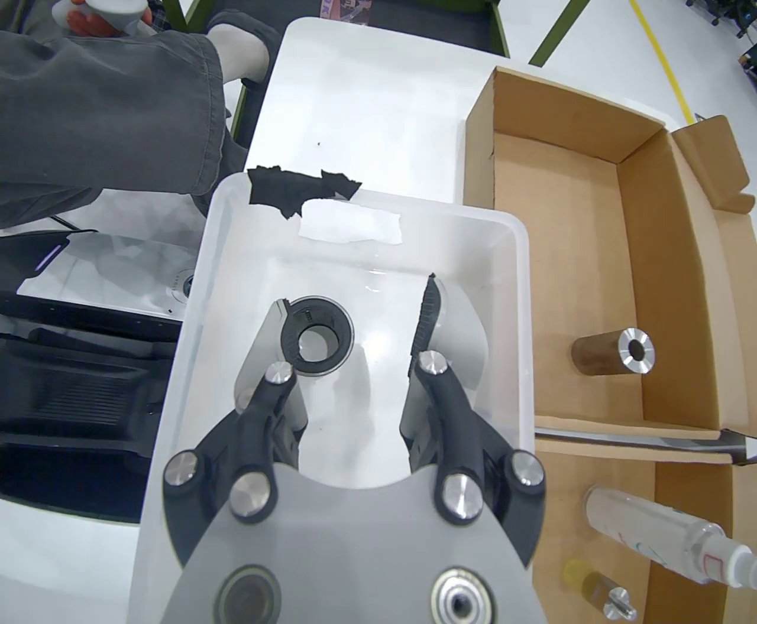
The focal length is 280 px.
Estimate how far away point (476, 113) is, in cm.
29.1
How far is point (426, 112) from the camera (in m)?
0.323
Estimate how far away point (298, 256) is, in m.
0.258
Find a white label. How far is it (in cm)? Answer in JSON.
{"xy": [348, 229], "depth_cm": 21.0}
